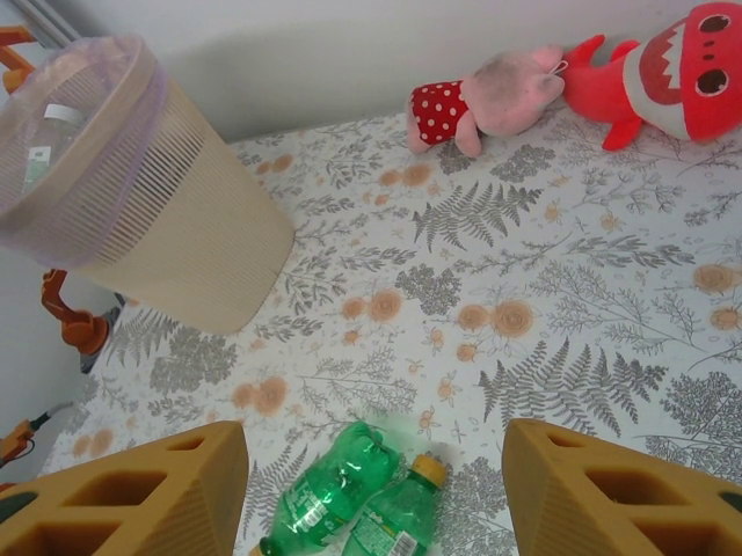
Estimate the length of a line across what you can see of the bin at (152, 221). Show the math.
Actual span ≈ 38.3 cm
Edges: (23, 82), (226, 333)
Apparent span = sqrt((226 - 23)^2 + (333 - 82)^2) = 323 px
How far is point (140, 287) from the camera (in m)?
0.488
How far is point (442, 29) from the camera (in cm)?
60.5
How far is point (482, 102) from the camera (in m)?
0.540
